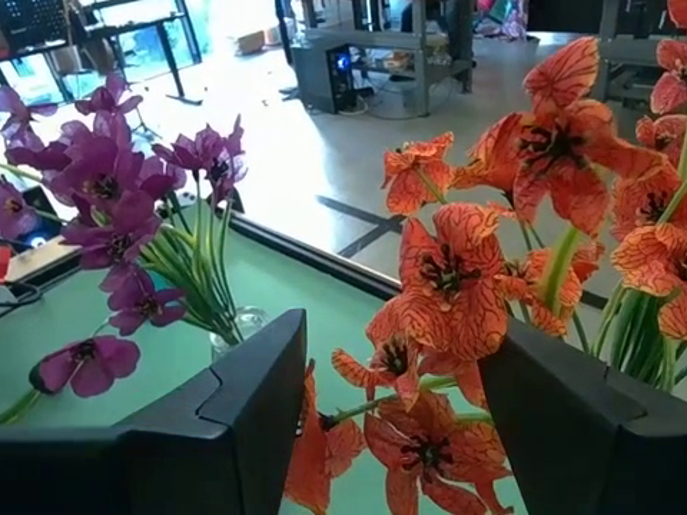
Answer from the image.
<question>Does the orange flower @ <420, 156> lie on the left-hand or right-hand side of the gripper?</question>
<answer>right</answer>
<question>Does the magenta flower @ <98, 359> lie on the left-hand or right-hand side of the gripper?</question>
<answer>left</answer>
<question>The orange-red flower @ <451, 263> is the target. How far do I shift sideways and vertically to align? (in centimetres) A rough figure will do. Number only. Use signs: + is right and up.</question>
<answer>(+1, +2)</answer>
<question>if the hand moves 3.3 cm straight ahead, does it still fall short of the magenta flower @ <98, 359>
Yes or no?</question>
<answer>yes</answer>
<question>Report the depth value at the orange flower @ <420, 156>. (in centimetres) A rough figure will do. Number only.</question>
<answer>17</answer>
